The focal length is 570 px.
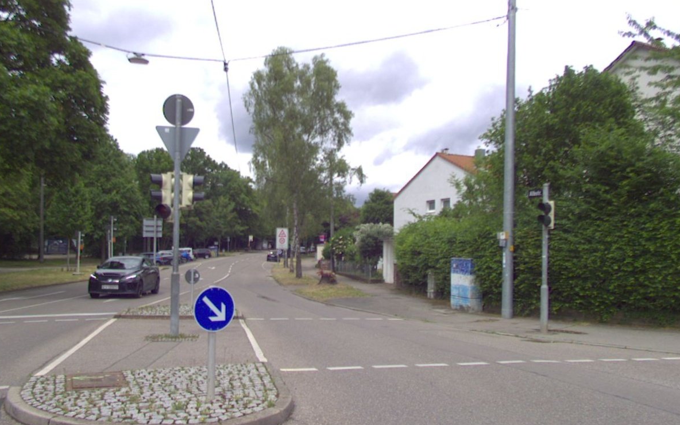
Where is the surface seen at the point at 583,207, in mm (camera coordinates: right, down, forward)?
(6176, -105, 15640)

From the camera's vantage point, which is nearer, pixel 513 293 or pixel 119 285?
pixel 513 293

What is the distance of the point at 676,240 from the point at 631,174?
187 cm

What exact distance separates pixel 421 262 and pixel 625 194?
28.7ft

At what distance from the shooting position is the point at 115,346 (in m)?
9.74

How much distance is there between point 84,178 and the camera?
2233cm

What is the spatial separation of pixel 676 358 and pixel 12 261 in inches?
2078

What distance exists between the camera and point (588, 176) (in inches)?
624

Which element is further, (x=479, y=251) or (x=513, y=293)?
(x=479, y=251)

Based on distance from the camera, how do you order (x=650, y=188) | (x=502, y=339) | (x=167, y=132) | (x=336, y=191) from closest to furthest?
(x=167, y=132)
(x=502, y=339)
(x=650, y=188)
(x=336, y=191)

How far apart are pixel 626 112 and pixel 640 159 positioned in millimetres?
2899

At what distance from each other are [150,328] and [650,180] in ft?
40.9

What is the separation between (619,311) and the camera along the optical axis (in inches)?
605

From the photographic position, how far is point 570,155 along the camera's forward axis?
57.1 ft

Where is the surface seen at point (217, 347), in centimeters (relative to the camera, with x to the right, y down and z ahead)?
(-224, 238, 1015)

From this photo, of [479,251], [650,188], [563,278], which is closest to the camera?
[650,188]

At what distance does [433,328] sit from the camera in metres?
15.3

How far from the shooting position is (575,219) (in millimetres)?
15799

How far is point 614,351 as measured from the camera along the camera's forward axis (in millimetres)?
11934

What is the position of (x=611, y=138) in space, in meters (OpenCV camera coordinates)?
(6.87, -1.80, 15.80)

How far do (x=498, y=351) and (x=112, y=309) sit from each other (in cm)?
1185

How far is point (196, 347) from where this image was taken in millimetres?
9990

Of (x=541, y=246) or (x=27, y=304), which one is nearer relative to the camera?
(x=541, y=246)
